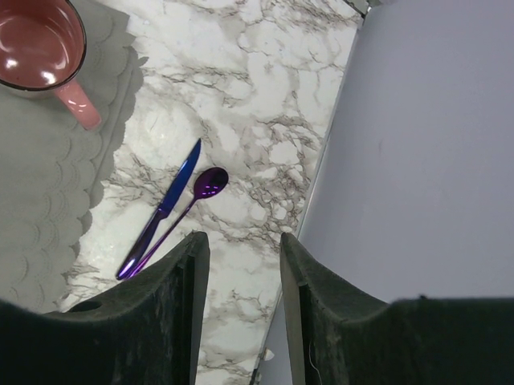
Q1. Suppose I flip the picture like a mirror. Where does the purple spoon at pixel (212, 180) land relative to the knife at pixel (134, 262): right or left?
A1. Left.

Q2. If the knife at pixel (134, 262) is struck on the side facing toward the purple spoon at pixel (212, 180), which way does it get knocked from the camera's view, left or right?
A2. Left.

